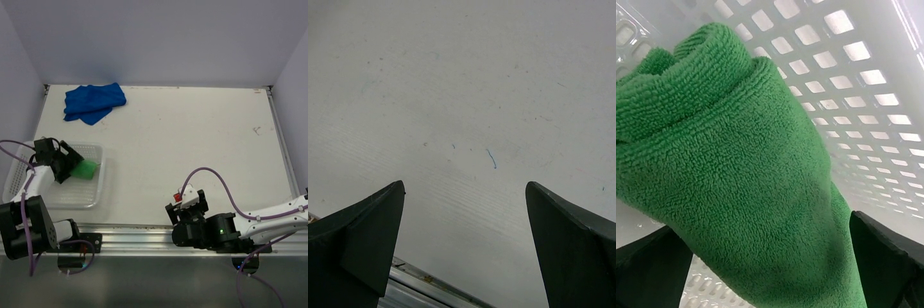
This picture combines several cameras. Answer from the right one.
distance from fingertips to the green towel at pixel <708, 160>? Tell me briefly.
My estimate: 3.1 inches.
